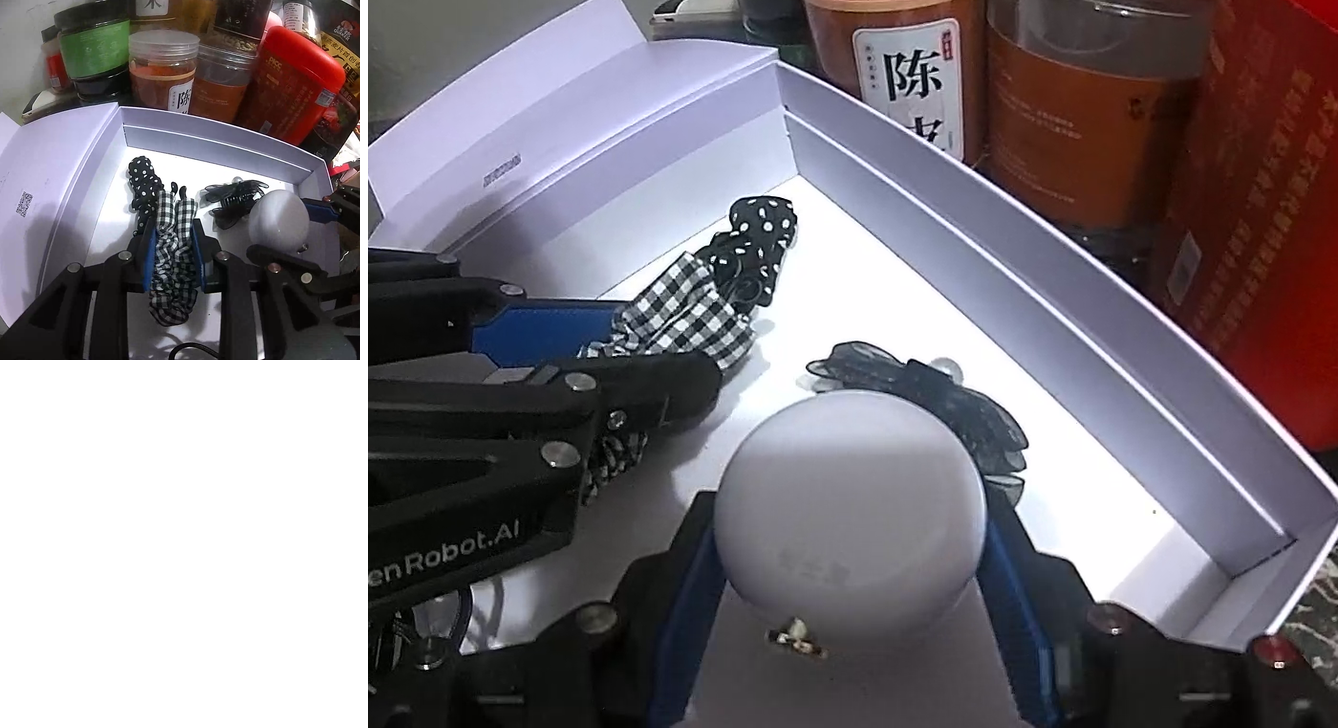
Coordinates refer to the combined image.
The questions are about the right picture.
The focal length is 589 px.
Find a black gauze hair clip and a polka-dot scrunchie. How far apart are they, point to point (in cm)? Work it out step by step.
Black gauze hair clip: at (950, 402), depth ≈ 14.1 cm
Polka-dot scrunchie: at (758, 240), depth ≈ 19.2 cm
Difference in the image plane ≈ 7.4 cm
Depth difference = 19.2 - 14.1 = 5.1 cm
Straight-line distance = sqrt(difference in the image plane^2 + depth difference^2) = sqrt(7.4^2 + 5.1^2) = 9.0 cm
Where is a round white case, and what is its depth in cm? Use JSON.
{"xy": [849, 511], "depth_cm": 9.4}
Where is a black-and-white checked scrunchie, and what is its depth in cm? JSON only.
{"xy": [684, 311], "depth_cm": 15.6}
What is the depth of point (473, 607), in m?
0.153
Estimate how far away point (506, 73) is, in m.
0.323
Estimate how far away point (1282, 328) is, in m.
0.111
